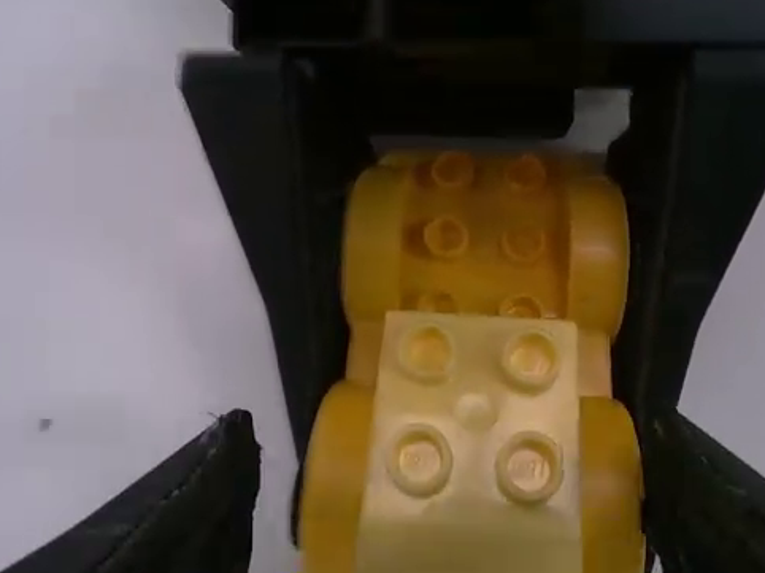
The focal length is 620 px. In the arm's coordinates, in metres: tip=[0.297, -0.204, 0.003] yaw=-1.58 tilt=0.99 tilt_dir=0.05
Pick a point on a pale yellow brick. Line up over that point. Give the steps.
Pale yellow brick: at (470, 391)
Going straight down, the gripper lands at: (446, 446)
Offset right in the image ≈ 0.004 m
Offset up in the image ≈ 0.008 m
Image right, in the arm's axes = (cos(yaw), sin(yaw)) = (cos(-1.58), sin(-1.58)) = (-0.009, -1.000)
Image up, in the arm's axes = (-sin(yaw), cos(yaw)) = (1.000, -0.009)
Move = offset right × image right + offset up × image up = 0.004 × (-0.009, -1.000) + 0.008 × (1.000, -0.009) = (0.008, -0.004) m
Target = tip + move = (0.297, -0.204) + (0.008, -0.004) = (0.305, -0.208) m
Length of the move = √(0.008² + (-0.004)²) = 0.009 m
Lined up before moving (within 0.02 m)? 0.009 < 0.02, so yes
